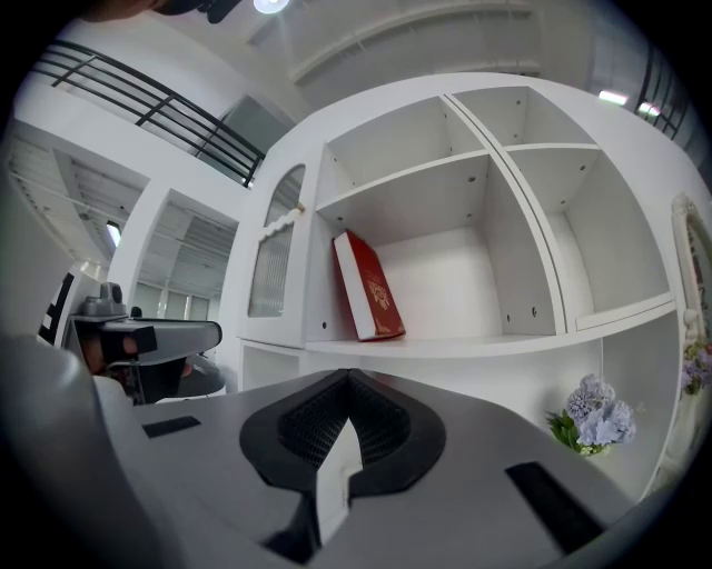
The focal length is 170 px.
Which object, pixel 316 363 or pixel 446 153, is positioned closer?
pixel 316 363

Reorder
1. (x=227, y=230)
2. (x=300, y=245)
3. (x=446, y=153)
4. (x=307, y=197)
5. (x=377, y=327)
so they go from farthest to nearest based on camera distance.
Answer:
1. (x=227, y=230)
2. (x=446, y=153)
3. (x=307, y=197)
4. (x=300, y=245)
5. (x=377, y=327)

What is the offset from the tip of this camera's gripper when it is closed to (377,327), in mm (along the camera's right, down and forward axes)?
(48, 31, 201)

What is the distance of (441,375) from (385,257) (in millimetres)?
372

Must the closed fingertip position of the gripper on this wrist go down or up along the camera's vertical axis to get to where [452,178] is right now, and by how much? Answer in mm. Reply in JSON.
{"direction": "up", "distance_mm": 260}

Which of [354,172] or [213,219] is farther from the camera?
[213,219]

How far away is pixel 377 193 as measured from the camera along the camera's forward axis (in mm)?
333

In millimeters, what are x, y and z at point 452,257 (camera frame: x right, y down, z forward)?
(268, -70, 426)

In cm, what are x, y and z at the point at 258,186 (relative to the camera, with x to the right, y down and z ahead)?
(-99.5, -99.0, 144.6)

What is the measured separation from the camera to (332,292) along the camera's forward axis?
399mm

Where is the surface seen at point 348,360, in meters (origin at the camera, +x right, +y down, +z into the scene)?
(-0.018, 0.201, 0.408)

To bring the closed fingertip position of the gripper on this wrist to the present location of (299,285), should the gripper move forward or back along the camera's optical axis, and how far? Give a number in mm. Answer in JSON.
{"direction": "forward", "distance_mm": 222}

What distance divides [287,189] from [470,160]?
0.52 metres

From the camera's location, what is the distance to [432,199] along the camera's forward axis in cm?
33.7

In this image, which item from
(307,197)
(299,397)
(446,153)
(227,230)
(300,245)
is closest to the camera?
(299,397)

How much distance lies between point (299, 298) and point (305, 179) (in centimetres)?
35.5

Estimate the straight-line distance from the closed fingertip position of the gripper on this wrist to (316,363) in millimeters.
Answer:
240

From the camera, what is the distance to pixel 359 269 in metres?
0.37

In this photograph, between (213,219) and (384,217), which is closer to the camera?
(384,217)

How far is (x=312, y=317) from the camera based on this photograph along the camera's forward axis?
32.8cm

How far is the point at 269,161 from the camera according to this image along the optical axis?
1.59m

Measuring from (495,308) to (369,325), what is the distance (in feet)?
1.04

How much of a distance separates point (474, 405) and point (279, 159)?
203.8cm

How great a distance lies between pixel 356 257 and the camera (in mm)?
384

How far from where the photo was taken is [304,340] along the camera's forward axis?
29.9 centimetres

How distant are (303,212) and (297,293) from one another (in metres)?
0.21

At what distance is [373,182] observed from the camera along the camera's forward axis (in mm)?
316
